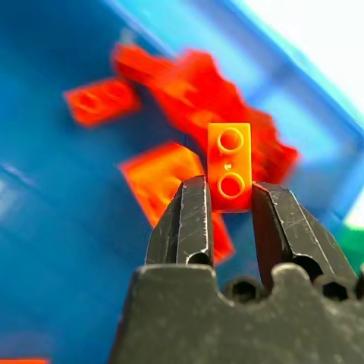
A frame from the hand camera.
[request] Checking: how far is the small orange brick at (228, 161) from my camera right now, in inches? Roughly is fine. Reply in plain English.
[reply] The small orange brick at (228, 161) has a depth from the camera of 4 in.
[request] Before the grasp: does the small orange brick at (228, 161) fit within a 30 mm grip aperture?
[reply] Yes
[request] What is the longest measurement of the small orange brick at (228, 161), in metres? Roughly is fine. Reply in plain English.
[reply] The estimated length of the small orange brick at (228, 161) is 0.03 m.
